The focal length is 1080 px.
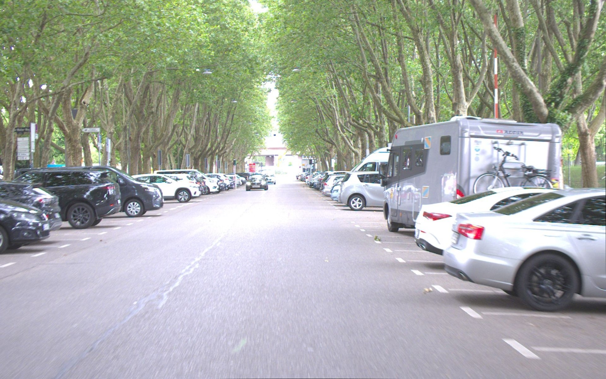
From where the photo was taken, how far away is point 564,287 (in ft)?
40.0

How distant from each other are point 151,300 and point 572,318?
498 cm

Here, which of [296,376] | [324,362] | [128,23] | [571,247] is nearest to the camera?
[296,376]

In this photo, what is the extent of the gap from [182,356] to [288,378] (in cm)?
119

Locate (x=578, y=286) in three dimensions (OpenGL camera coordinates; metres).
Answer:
(3.16, -1.14, -12.32)

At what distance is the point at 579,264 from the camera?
1249 centimetres

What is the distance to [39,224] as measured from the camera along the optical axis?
22454 mm

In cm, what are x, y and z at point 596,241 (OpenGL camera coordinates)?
(335, -63, -1226)

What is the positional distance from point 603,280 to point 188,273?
689 cm

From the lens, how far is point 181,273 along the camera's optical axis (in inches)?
662

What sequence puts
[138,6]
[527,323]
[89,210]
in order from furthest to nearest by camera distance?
[138,6], [89,210], [527,323]

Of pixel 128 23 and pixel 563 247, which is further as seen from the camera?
pixel 128 23

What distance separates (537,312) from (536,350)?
297 centimetres

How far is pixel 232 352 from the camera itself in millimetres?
9308

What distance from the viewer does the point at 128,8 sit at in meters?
44.2

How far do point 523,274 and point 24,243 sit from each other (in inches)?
519

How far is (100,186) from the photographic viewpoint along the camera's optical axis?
106 ft

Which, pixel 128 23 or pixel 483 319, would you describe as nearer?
pixel 483 319

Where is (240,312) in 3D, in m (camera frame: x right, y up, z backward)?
(-0.67, -1.40, -12.08)

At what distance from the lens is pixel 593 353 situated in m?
9.53

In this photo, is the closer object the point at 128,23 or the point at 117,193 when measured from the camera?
the point at 117,193

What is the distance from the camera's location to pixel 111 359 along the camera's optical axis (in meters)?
8.86

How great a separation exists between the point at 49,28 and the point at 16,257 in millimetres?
28375
